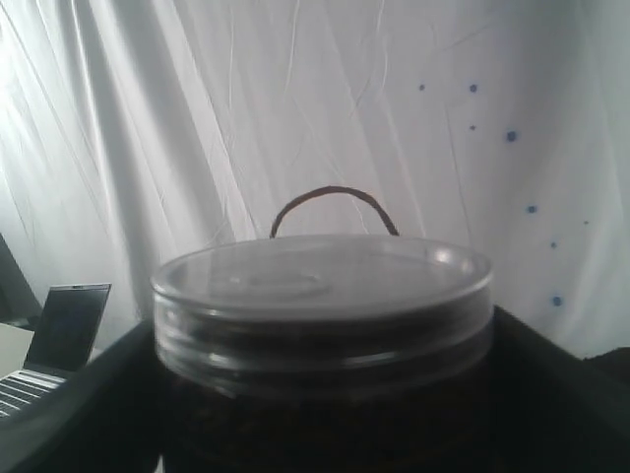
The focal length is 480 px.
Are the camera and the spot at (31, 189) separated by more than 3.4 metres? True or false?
False.

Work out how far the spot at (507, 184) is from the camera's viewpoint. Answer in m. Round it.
0.51

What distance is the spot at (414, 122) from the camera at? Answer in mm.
555

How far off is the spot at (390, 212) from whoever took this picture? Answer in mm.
623

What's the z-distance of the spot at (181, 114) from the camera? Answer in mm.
821

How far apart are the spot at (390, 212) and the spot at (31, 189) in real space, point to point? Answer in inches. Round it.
45

